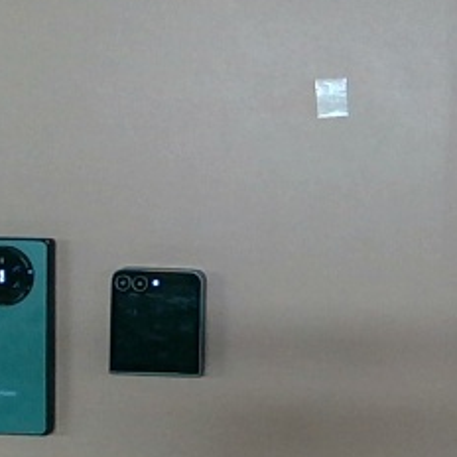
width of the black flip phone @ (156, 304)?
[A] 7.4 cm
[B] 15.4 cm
A
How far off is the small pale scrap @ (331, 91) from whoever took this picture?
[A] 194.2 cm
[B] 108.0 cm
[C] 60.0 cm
C
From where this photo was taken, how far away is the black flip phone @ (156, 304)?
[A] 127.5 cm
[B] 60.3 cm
B
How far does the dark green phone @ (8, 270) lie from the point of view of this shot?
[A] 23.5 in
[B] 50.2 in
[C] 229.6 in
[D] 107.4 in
A
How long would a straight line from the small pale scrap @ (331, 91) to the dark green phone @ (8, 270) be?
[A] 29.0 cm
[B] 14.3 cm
A
